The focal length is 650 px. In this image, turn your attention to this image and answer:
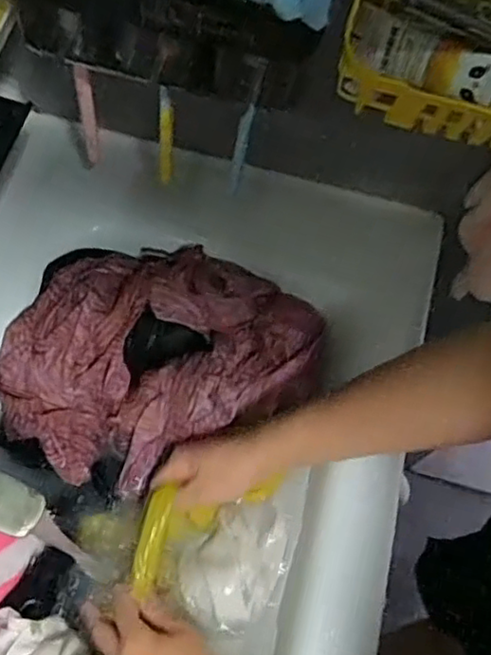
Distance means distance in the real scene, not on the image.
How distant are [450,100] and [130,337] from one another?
332mm

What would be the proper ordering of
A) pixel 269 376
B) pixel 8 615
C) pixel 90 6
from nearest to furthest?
pixel 90 6 → pixel 8 615 → pixel 269 376

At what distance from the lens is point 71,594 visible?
1.795 feet

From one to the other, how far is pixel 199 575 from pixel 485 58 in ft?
1.496

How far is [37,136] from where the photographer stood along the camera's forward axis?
0.686m

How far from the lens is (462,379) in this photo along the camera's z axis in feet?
1.482

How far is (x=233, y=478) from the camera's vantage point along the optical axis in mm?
538

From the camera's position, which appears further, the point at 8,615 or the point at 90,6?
the point at 8,615

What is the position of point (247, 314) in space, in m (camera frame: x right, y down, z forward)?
(-0.001, -0.010, 0.644)

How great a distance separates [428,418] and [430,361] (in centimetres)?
4.2

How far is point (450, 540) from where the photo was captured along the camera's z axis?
75.7 cm

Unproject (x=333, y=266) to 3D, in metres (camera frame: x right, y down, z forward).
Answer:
(0.086, -0.059, 0.687)

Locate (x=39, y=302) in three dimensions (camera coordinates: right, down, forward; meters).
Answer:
(-0.199, -0.022, 0.608)

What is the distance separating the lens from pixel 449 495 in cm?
75.1

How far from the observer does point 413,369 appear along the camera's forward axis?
1.535ft

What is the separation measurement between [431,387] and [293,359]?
19.0 centimetres

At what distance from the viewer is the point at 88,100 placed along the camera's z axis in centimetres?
56.5

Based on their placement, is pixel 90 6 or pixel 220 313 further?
pixel 220 313

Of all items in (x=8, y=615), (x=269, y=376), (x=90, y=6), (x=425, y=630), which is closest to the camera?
(x=90, y=6)

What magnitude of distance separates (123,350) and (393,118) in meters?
0.298

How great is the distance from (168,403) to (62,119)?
1.122 feet

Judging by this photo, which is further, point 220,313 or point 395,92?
point 220,313

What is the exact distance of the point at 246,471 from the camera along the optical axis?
1.755ft
